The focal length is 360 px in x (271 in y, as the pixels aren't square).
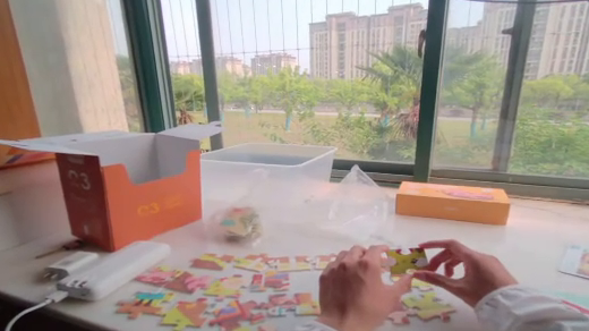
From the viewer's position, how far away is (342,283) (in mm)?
396

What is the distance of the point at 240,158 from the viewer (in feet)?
3.77

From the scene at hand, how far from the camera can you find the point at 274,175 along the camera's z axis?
741 millimetres

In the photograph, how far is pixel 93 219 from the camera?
25.20 inches

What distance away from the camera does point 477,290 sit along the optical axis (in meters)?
0.39

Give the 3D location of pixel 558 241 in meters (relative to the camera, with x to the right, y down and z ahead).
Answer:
(0.482, 0.183, 0.622)

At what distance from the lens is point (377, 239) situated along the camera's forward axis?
65.5 cm

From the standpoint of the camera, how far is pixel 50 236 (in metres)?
0.70

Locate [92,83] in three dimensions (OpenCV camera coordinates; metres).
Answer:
(-1.095, -0.592, 2.032)

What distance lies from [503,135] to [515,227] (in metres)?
0.35

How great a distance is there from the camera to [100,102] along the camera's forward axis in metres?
1.96

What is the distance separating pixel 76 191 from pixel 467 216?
2.405 ft

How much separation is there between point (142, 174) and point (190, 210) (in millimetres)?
150

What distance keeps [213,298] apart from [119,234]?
0.828 feet

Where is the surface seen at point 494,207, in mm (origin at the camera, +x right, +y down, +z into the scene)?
(408, 113, 701)

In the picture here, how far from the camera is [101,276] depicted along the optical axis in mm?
546
